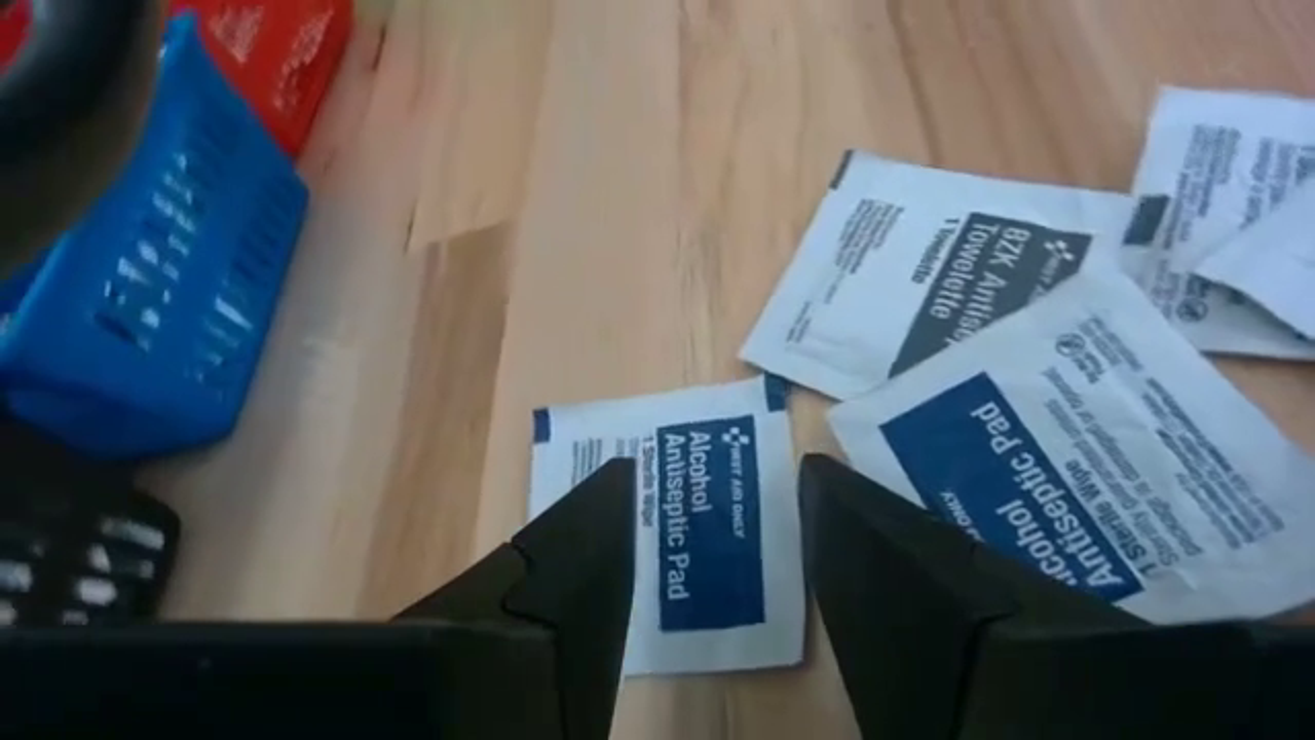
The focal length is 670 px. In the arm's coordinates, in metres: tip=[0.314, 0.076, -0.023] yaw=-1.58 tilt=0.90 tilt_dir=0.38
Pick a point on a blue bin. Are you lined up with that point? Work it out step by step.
Blue bin: pixel (138, 309)
Where the gripper would land if lowered straight down: (764, 522)
Offset right in the picture ~ -0.152 m
Offset up in the picture ~ 0.062 m
Picture right, in the arm's axes = (cos(yaw), sin(yaw)) = (cos(-1.58), sin(-1.58)) = (-0.009, -1.000)
Picture up, in the arm's axes = (-sin(yaw), cos(yaw)) = (1.000, -0.009)
Move = offset right * picture right + offset up * picture up = -0.152 * (-0.009, -1.000) + 0.062 * (1.000, -0.009) = (0.063, 0.151) m
New position = tip + move = (0.314, 0.076) + (0.063, 0.151) = (0.377, 0.227) m
Distance to move = sqrt(0.063**2 + 0.151**2) = 0.164 m
Lined up (within 0.02 m)? 0.164 >= 0.02, so no
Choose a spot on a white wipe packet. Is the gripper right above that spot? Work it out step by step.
White wipe packet: pixel (705, 434)
Where the gripper would land if lowered straight down: (764, 522)
Offset right in the picture ~ -0.011 m
Offset up in the picture ~ 0.019 m
Picture right, in the arm's axes = (cos(yaw), sin(yaw)) = (cos(-1.58), sin(-1.58)) = (-0.009, -1.000)
Picture up, in the arm's axes = (-sin(yaw), cos(yaw)) = (1.000, -0.009)
Move = offset right * picture right + offset up * picture up = -0.011 * (-0.009, -1.000) + 0.019 * (1.000, -0.009) = (0.019, 0.011) m
New position = tip + move = (0.314, 0.076) + (0.019, 0.011) = (0.333, 0.087) m
Distance to move = sqrt(0.019**2 + 0.011**2) = 0.022 m
Lined up (within 0.02 m)? 0.022 >= 0.02, so no
